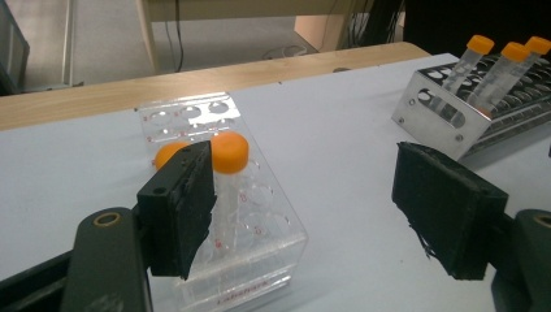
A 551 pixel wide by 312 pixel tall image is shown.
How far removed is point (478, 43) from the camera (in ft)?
0.927

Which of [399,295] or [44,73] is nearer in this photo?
[399,295]

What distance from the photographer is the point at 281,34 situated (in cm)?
224.4

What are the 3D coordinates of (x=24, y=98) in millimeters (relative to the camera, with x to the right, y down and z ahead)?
(-324, -75, 361)

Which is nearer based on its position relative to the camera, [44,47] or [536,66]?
[536,66]

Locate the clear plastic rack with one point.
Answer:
(260,248)

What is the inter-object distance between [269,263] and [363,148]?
0.208 metres

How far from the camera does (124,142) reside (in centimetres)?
29.9

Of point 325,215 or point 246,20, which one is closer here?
point 325,215

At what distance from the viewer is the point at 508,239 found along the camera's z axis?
64 millimetres

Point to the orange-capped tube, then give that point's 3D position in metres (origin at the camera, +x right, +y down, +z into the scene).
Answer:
(230, 170), at (-0.022, 0.007, 0.142)

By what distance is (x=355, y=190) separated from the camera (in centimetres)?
29.1

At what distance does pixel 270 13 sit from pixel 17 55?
125.2 centimetres

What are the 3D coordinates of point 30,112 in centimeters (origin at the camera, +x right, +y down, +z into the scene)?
(-30.0, -5.3, 34.3)

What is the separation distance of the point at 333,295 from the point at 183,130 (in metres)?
0.172

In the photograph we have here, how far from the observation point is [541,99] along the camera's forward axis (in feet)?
1.054

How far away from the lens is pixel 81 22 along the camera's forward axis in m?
1.984

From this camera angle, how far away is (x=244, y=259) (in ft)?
0.505

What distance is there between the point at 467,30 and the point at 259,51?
4.129 ft
